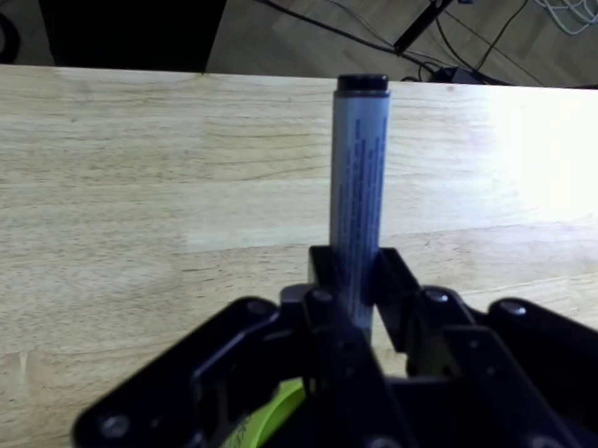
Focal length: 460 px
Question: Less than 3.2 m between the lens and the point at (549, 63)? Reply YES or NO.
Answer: YES

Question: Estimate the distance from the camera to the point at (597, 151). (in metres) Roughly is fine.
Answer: about 0.48 m

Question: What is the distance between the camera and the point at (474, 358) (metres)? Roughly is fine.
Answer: about 0.10 m

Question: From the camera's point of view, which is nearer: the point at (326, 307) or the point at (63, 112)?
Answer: the point at (326, 307)

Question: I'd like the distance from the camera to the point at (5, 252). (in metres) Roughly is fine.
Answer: about 0.27 m

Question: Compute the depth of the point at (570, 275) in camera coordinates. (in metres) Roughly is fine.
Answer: about 0.43 m

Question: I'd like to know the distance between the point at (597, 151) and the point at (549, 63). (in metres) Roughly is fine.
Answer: about 1.31 m

